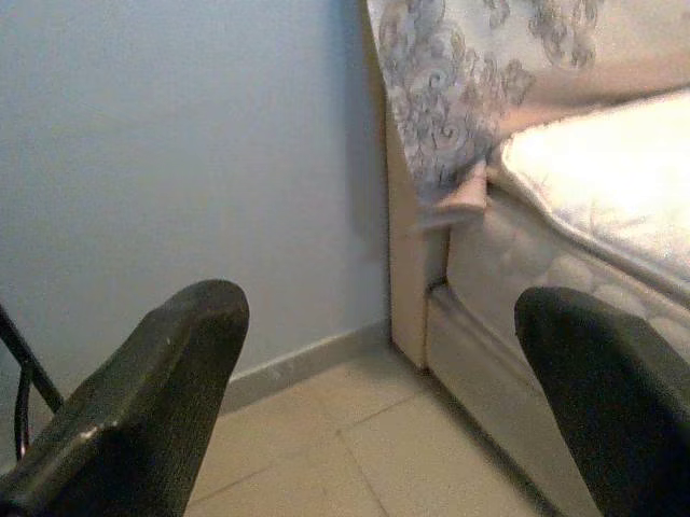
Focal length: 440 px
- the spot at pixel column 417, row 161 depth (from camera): 26.7in
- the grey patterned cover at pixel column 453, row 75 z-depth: 25.4in
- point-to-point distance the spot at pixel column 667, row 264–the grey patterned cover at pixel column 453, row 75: 15.0in
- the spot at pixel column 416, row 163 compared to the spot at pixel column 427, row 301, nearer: the spot at pixel column 416, row 163
